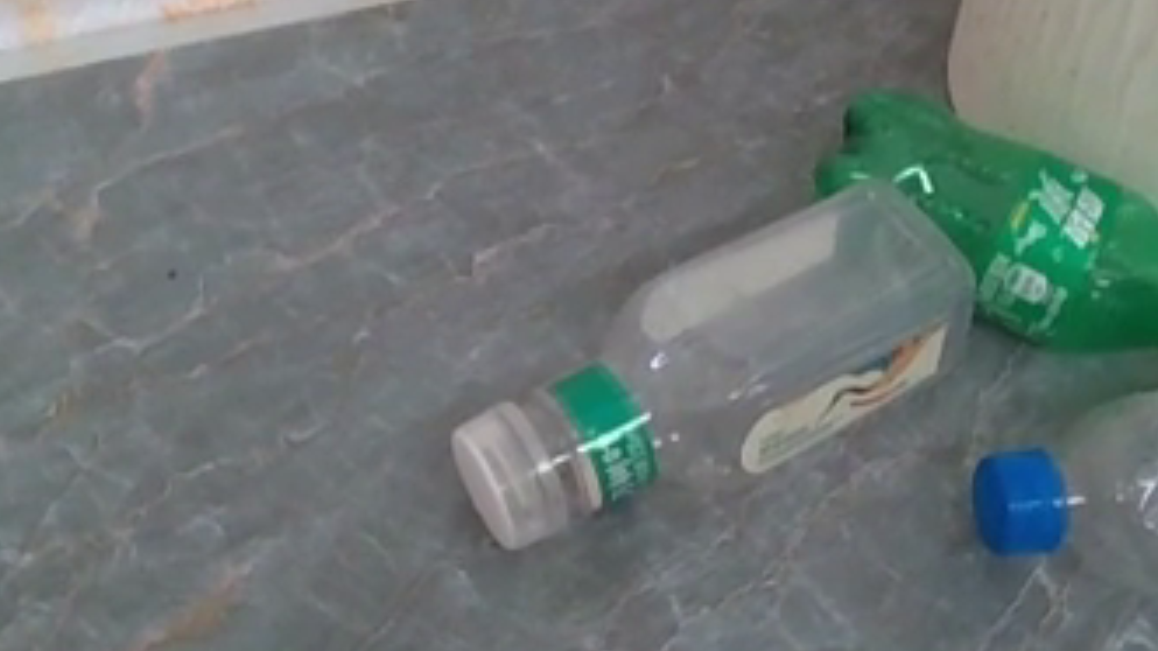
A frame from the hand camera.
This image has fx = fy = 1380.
- If the white-capped bottle @ <816, 320> were shoved to the left across the picture, would it head toward the middle or the edge?
- the middle
- Which of the white-capped bottle @ <816, 320> or the blue cap @ <1019, 495> would be the wrong answer to 'which is smaller in real life?'
- the white-capped bottle
- To crop the white-capped bottle @ <816, 320> out of this picture while leaving the green bottle @ <1082, 267> in, which edge, right or left, should the crop come from?
- left
